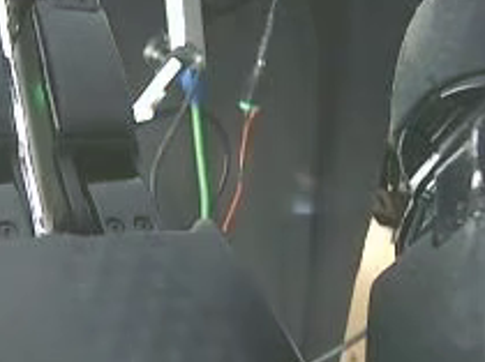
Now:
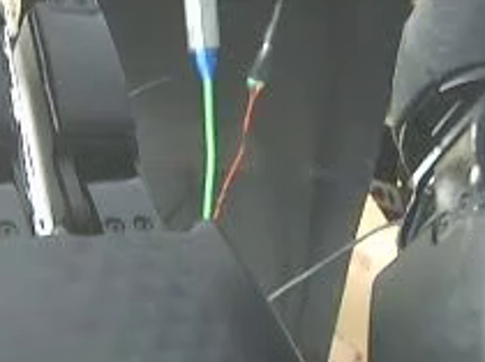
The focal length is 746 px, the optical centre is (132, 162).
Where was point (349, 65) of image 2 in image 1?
[345, 95]
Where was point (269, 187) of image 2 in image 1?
[263, 228]
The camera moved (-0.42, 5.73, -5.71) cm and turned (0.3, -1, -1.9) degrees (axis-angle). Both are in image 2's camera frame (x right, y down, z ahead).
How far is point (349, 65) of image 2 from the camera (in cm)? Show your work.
In image 1: (345, 95)
Lens distortion: small
Corrected for the turn = (345, 95) rotated by (-0.3, 1, 1.9) degrees = (361, 106)
Disparity in y = 106 - 65 = 41 px
Pixels from centre = 106 - 162 = -56 px
Depth = (focal length · move down - pixels from centre · move ahead) / disparity = (746 · 5.73 - (-56) · (-5.71)) / 41 = (4274.58 - 319.76) / 41 = 3954.82 / 41 = 96.5 cm
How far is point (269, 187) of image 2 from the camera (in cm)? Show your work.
In image 1: (263, 228)
Lens distortion: small
Corrected for the turn = (263, 228) rotated by (-0.3, 1, 1.9) degrees = (274, 237)
Disparity in y = 237 - 187 = 50 px
Pixels from centre = 237 - 162 = 75 px
Depth = (focal length · move down - pixels from centre · move ahead) / disparity = (746 · 5.73 - 75 · (-5.71)) / 50 = (4274.58 - (-428.25)) / 50 = 4702.83 / 50 = 94.1 cm
